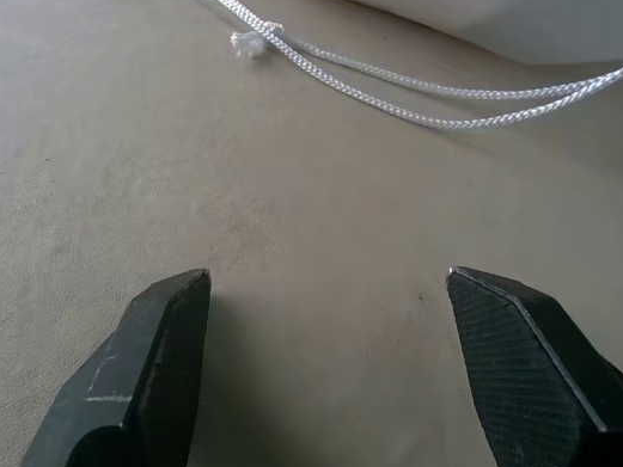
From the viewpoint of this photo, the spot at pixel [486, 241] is 0.14 m away.
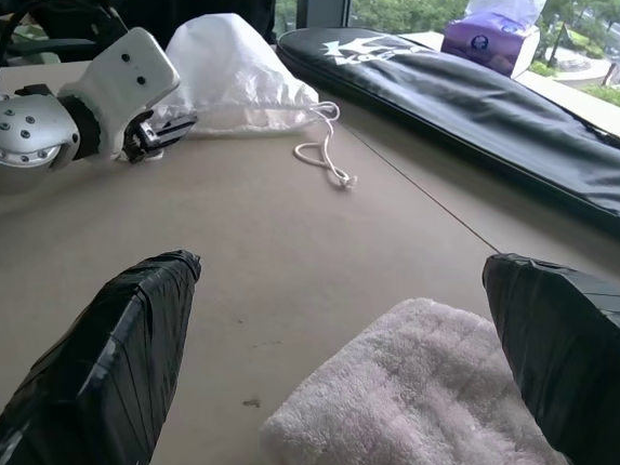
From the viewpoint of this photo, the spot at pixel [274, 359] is 0.24 m away.
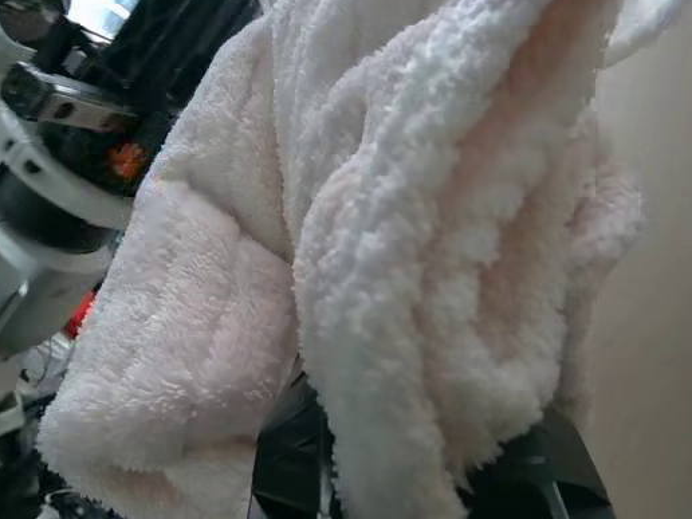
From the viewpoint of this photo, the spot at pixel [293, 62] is 0.09 m away.
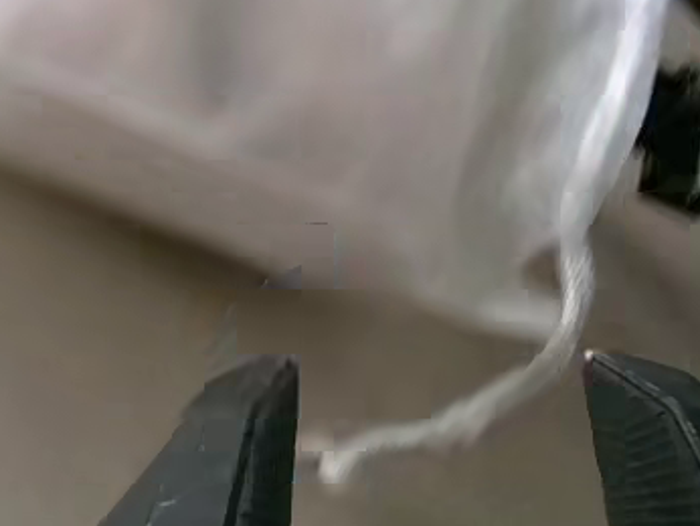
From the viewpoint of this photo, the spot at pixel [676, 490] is 0.07 m away.
